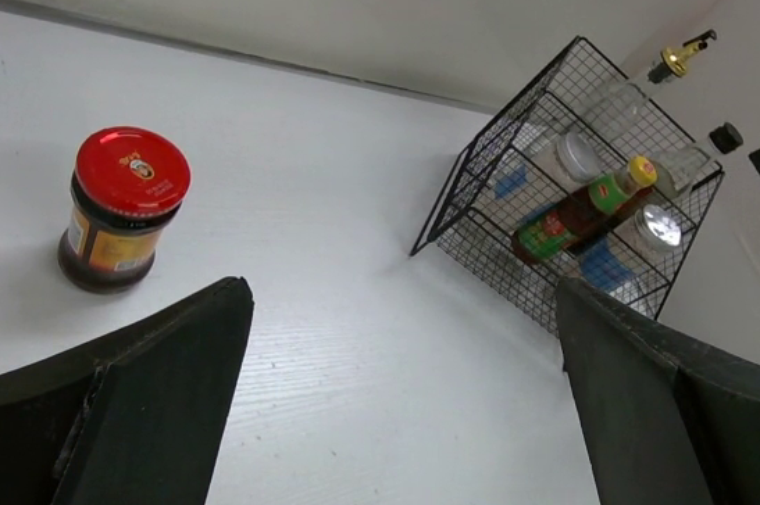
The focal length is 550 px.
How far forward must the end effector still travel before its fingertips draw even with the red-capped jar at [131, 179]? (in cm) Roughly is fine.
15 centimetres.
For alignment with the red-capped jar at [131, 179], what lateral step should the arm take? (in cm) Roughly is fine.
18 centimetres to the left.
